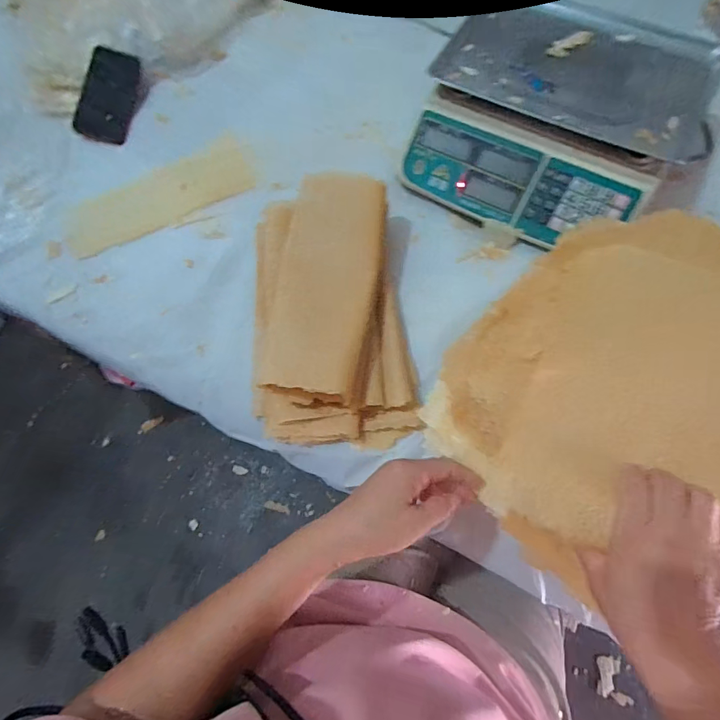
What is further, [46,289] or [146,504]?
[146,504]

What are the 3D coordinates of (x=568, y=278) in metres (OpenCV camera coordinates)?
(0.213, -0.083, 0.428)

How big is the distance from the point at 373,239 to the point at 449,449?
27.2 cm

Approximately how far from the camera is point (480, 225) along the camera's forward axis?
0.587 m

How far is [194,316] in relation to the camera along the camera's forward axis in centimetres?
57.1

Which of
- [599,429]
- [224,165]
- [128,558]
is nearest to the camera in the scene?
[599,429]

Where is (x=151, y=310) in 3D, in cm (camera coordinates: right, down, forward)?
(-28.6, -6.7, 57.5)

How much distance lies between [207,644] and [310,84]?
809mm

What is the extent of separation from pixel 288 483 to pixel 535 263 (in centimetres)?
81.9

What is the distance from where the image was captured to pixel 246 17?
2.545 ft

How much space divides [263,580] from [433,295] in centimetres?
38.9

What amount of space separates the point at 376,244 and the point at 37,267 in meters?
0.473

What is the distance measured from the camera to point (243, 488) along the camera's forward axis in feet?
3.447

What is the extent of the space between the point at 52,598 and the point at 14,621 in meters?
0.088

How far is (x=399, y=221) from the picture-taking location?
615mm

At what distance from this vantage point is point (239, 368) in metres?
0.582

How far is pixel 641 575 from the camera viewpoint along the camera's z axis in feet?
0.915

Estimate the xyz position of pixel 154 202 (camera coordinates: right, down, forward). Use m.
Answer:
(-0.304, -0.233, 0.622)

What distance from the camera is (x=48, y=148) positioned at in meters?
0.673

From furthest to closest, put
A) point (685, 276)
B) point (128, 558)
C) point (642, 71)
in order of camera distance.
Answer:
point (128, 558) → point (642, 71) → point (685, 276)

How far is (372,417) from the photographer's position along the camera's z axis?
0.499 m

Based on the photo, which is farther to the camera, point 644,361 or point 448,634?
point 448,634

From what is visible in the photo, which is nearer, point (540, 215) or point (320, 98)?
point (540, 215)
